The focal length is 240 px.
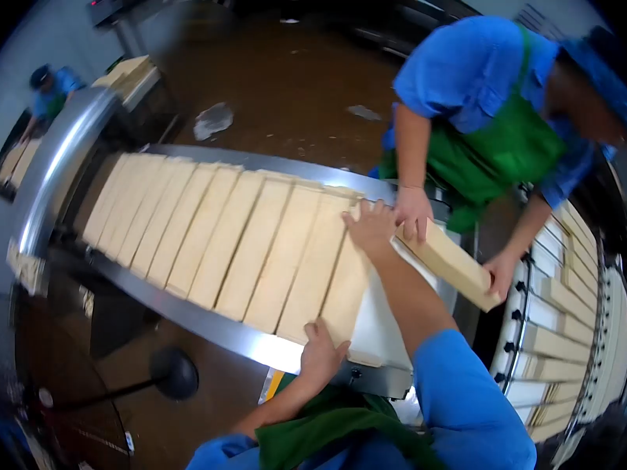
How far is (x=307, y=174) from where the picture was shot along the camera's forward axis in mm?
634

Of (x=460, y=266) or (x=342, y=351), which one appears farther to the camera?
(x=460, y=266)

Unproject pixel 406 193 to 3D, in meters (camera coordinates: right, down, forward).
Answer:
(0.223, -0.102, 0.543)

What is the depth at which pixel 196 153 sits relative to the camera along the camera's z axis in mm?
702

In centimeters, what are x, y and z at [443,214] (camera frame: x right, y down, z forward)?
(36.4, -6.0, 60.2)

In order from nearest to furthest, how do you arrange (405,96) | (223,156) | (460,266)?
(405,96)
(460,266)
(223,156)

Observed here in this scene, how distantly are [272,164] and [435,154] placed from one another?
1.467 ft

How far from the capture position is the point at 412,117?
45.5cm

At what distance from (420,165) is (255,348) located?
1.895ft

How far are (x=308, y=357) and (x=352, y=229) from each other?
0.961ft

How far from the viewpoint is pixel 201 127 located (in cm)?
177.5

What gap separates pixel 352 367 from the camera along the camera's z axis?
19.30 inches

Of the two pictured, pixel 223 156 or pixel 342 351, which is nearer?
pixel 342 351

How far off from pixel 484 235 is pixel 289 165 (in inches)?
81.91

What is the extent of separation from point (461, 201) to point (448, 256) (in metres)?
0.305

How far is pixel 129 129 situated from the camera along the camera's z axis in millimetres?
1154

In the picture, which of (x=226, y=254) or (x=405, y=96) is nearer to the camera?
(x=405, y=96)

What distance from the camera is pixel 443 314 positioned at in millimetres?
302

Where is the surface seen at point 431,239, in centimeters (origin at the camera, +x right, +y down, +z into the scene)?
(27.8, 0.9, 51.7)

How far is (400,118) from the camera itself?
46.2 centimetres

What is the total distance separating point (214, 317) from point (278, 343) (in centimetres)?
16.9

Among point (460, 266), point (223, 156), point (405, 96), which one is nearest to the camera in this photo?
point (405, 96)

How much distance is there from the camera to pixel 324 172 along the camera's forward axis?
64.0 centimetres
